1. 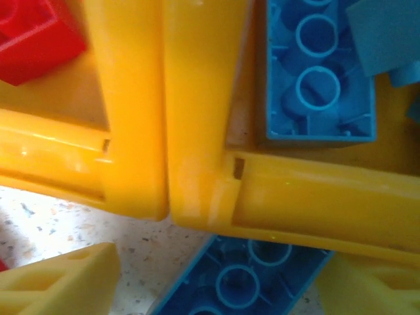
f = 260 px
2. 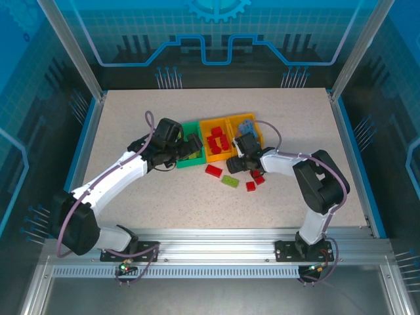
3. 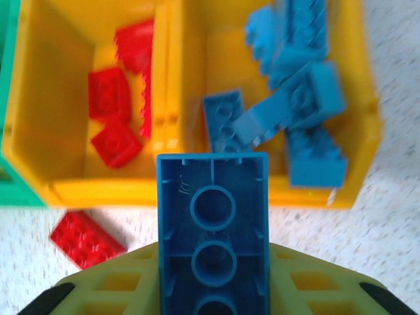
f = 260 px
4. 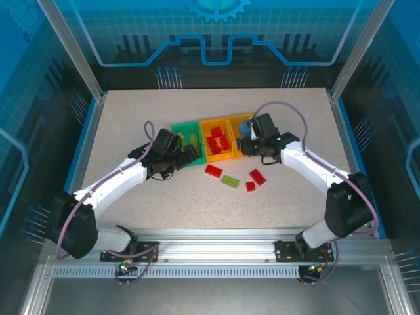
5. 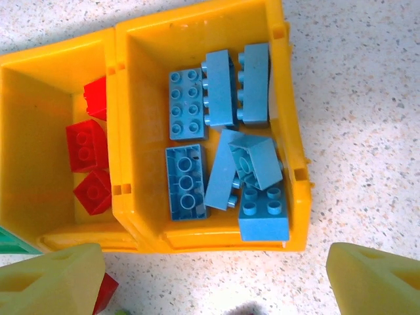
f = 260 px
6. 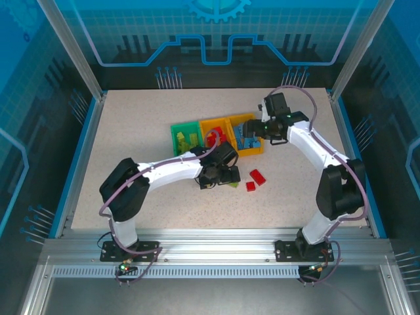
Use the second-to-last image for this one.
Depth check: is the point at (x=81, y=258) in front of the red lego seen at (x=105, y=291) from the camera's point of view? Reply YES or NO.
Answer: YES
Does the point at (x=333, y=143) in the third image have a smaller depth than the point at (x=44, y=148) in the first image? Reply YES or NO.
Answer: NO
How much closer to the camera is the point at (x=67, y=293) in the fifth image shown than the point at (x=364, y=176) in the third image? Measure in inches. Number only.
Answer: 3
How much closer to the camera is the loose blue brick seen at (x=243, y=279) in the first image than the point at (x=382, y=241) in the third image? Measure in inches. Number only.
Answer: 5
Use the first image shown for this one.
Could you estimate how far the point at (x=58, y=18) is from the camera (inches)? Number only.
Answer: 3
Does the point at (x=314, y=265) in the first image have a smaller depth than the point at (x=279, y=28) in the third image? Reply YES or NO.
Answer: YES
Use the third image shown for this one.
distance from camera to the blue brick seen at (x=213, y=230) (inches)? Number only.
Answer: 3
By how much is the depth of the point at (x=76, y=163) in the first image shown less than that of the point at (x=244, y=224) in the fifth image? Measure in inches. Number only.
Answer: 4
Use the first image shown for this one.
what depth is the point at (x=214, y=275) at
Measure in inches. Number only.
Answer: 3
